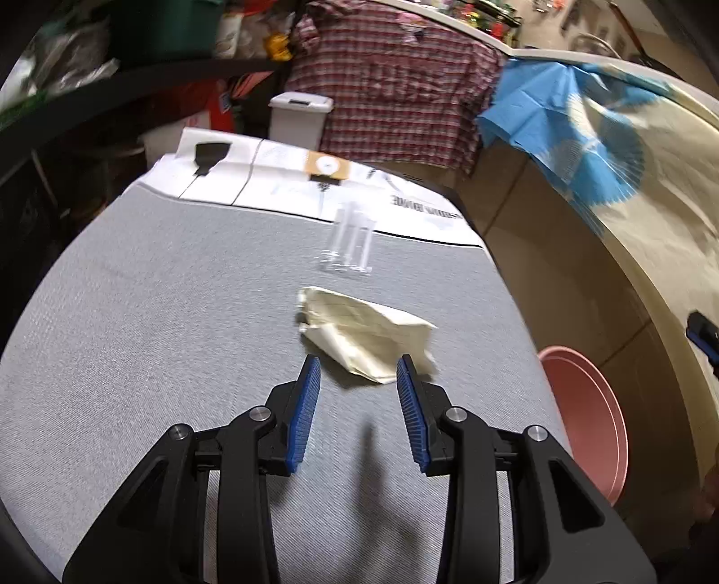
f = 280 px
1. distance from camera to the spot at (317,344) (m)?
0.166 meters.
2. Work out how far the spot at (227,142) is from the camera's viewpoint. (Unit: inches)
11.7 inches.
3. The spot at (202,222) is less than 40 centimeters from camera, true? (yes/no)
Yes.
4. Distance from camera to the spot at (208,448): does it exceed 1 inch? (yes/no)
Yes.
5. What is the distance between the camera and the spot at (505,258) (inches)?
29.3 inches.
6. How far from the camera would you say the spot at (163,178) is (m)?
0.250 meters.
